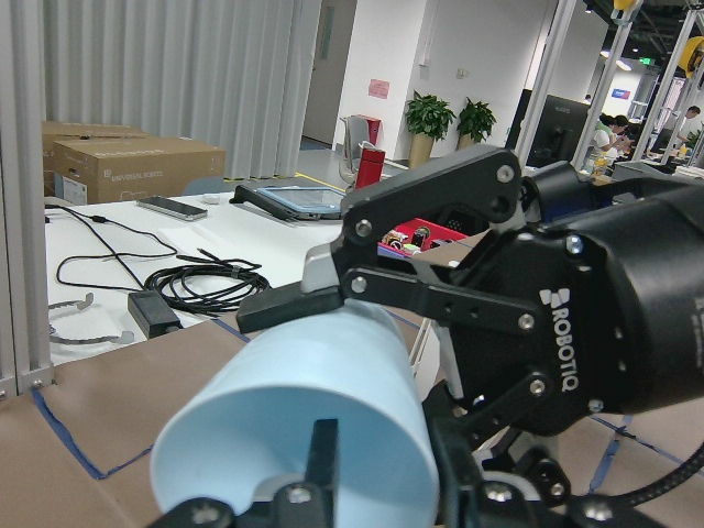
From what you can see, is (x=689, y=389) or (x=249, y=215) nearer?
(x=689, y=389)

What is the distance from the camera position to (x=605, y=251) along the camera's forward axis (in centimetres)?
16.5

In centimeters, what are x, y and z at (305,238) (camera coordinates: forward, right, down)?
(128.2, -12.5, -7.0)

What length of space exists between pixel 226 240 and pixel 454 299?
104.7 centimetres

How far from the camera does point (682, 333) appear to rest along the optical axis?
15.6 cm

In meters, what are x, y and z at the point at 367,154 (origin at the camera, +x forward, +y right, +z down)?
(1.341, 0.035, -0.293)

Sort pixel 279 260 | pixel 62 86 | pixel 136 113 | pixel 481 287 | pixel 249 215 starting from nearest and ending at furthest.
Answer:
pixel 481 287, pixel 279 260, pixel 249 215, pixel 62 86, pixel 136 113

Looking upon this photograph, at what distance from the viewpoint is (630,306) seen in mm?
158

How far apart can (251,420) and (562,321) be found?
11.0cm

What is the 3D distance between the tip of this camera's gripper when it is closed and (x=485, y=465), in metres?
0.07

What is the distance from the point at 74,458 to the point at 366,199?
15.92 inches

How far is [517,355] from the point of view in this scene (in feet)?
0.59

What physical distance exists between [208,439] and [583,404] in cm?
13.3

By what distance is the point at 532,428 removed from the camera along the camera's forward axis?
191 mm

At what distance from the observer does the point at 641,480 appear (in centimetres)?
54.8

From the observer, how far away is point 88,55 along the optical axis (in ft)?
10.60

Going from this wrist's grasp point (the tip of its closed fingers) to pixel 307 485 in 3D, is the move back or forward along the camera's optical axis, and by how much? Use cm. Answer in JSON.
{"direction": "back", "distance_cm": 4.6}

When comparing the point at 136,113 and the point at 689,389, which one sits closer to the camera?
the point at 689,389

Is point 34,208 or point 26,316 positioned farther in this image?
point 26,316

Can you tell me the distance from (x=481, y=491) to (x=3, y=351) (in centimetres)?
47.9

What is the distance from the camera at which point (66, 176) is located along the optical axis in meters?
2.75

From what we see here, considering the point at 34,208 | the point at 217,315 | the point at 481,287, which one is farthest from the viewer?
the point at 217,315

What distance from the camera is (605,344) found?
173 millimetres

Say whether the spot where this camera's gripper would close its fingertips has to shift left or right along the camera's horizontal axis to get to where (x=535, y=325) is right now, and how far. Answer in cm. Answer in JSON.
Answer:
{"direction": "right", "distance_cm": 4.9}

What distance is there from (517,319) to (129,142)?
3.26m

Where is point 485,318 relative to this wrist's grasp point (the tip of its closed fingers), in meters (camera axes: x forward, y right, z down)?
(0.011, 0.031, -0.040)

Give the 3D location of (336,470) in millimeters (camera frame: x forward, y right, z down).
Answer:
(127, -5, 51)
